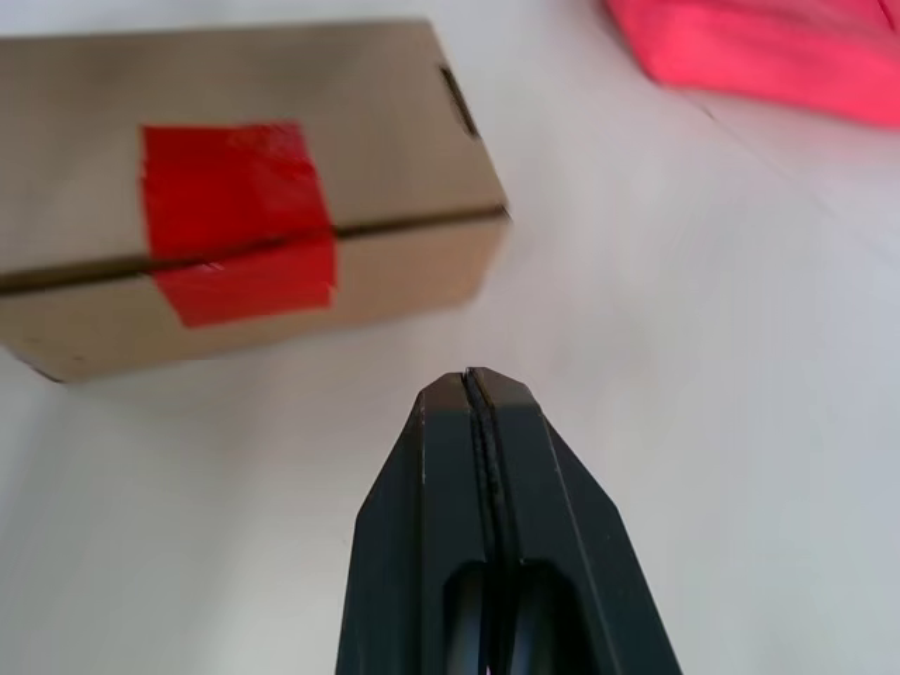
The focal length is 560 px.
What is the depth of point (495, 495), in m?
0.062
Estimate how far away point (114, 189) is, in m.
0.138
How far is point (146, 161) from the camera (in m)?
0.144
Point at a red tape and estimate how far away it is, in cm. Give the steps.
Location: (232, 266)
Opposite edges: (148, 229), (325, 207)
Size in the image = √((325 − 148)² + (229 − 207)²) = 178 px
Actual size ≈ 4.4 cm
Distance = focal length × actual size ÷ size in the image = 560 × 4.4 ÷ 178 = 13.8 cm
